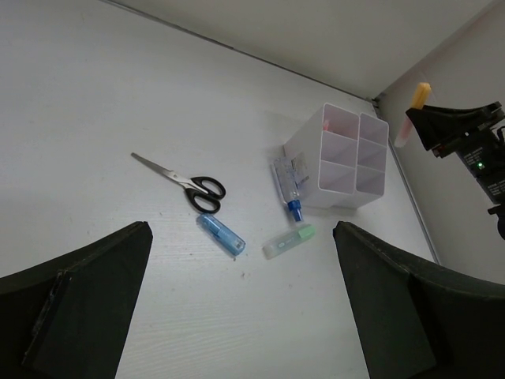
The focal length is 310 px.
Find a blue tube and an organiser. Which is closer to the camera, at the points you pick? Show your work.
Blue tube: pixel (230, 241), depth ≈ 47.1 cm
Organiser: pixel (337, 151), depth ≈ 62.0 cm
Compare the depths: 47.1 < 62.0
Closer: blue tube
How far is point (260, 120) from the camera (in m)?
0.653
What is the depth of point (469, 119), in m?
0.460
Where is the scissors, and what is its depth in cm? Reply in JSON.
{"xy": [195, 189], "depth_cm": 48.7}
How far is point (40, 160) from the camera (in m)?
0.390
